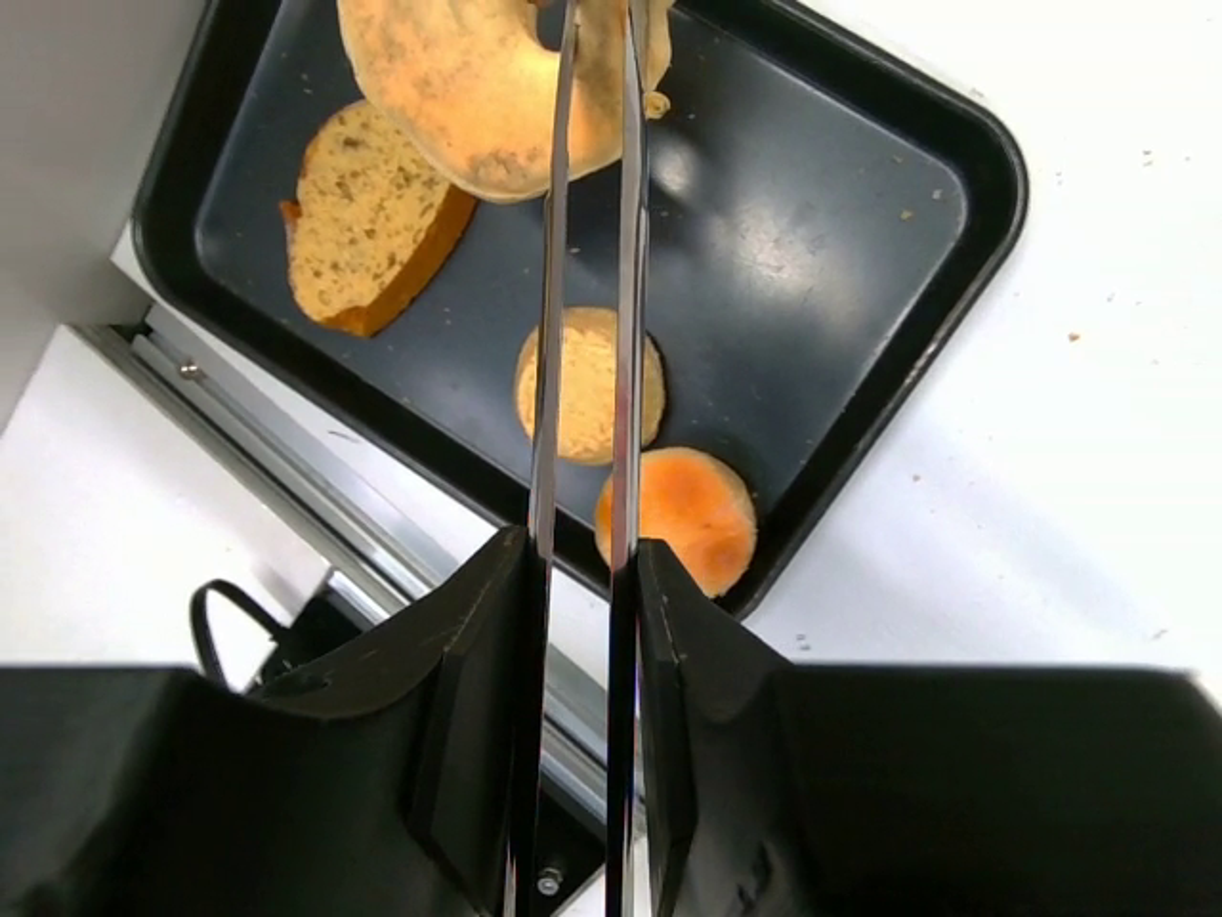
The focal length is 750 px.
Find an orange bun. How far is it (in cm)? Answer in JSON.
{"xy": [688, 526], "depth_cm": 30.3}
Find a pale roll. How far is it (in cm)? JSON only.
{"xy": [583, 383], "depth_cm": 30.0}
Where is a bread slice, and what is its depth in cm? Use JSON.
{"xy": [373, 213], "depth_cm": 32.4}
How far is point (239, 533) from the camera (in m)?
0.389
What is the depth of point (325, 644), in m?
0.385
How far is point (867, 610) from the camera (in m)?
0.329
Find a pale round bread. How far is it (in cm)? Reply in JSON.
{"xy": [461, 86], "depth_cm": 21.0}
